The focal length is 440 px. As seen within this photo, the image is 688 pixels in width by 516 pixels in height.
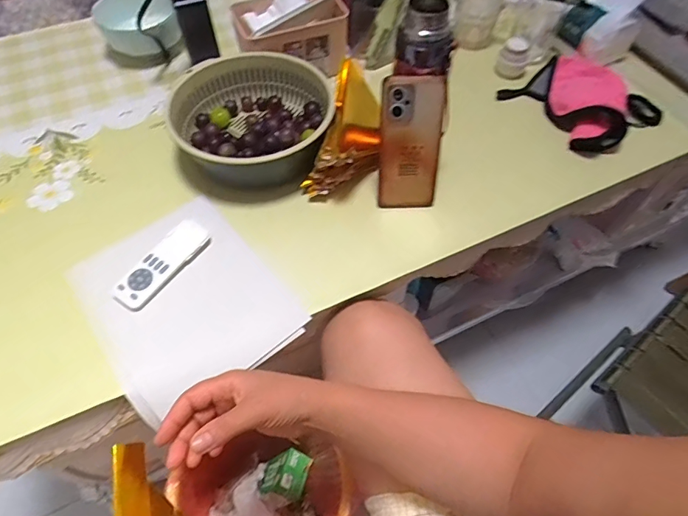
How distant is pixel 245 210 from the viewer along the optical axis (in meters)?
0.60

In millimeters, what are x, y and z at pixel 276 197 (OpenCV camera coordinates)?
(-91, -82, 598)

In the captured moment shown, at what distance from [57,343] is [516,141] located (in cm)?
74.6

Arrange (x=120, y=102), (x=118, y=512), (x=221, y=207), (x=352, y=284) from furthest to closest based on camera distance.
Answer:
1. (x=120, y=102)
2. (x=352, y=284)
3. (x=221, y=207)
4. (x=118, y=512)

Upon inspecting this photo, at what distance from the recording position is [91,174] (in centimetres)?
63.3

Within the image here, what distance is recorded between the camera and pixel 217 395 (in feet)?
1.31

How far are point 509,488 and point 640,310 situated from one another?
92.1 cm

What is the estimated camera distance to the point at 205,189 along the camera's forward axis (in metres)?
0.60

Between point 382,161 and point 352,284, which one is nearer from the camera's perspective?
point 382,161

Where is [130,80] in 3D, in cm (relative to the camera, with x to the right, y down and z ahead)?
(-36.8, -30.6, 76.0)

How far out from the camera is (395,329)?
519 mm

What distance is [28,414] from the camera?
0.51 metres

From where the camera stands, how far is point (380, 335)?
1.669 ft

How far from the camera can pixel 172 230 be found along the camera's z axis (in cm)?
55.7

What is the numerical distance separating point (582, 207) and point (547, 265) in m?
0.34

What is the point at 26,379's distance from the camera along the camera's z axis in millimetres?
529

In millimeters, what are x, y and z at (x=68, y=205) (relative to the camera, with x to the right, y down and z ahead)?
(-380, -73, 607)

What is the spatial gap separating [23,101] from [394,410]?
77.8 centimetres

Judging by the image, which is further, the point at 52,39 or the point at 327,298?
the point at 52,39

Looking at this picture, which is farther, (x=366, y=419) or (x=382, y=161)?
(x=382, y=161)

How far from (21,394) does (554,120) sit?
0.79 metres

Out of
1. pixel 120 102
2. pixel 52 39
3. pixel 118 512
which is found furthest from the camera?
pixel 52 39

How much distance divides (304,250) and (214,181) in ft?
0.51
